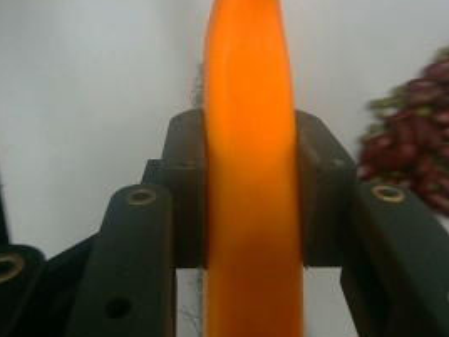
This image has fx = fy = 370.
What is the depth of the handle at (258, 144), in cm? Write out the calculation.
True size ≈ 2.1 cm
Opposite edges: (206, 144), (295, 144)
Size in pixels = 295 - 206 = 89 px
Distance = focal length · true size / size in pixels = 370 · 2.1 / 89 = 8.7 cm
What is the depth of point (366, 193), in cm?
7.3
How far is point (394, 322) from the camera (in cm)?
5.5
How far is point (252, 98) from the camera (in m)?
0.082
